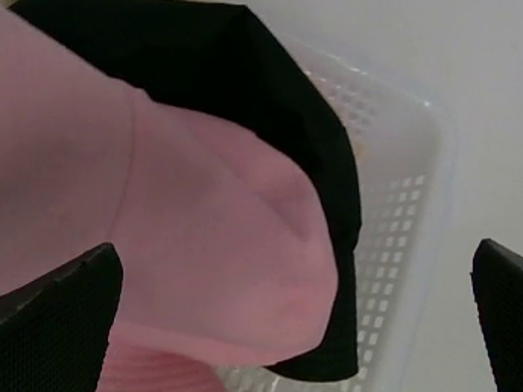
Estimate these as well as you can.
The vertical direction in the picture that takes the black fabric @ <207, 58> to the pink hat @ <44, 160> is down.
Increasing the gripper's distance from the pink hat @ <44, 160> requires a lateral move to the right.
If the pink hat @ <44, 160> were picked up and set down at the black fabric @ <207, 58>, it would have traveled across the image to the right.
